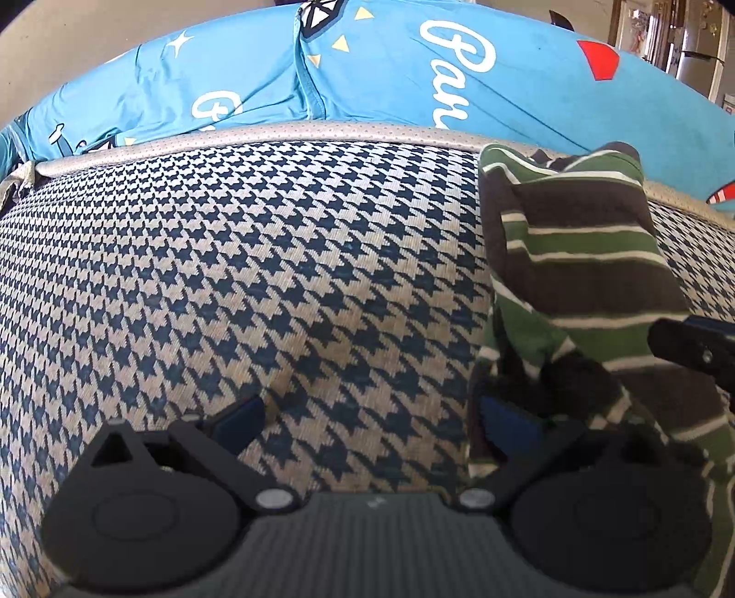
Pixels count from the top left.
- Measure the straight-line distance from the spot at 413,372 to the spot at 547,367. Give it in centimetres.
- About 6.4 centimetres
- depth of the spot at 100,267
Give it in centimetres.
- About 21.8 centimetres
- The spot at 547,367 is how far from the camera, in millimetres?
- About 134 millimetres
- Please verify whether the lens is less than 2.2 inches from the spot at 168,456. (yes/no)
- No
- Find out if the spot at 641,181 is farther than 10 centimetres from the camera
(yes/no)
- Yes
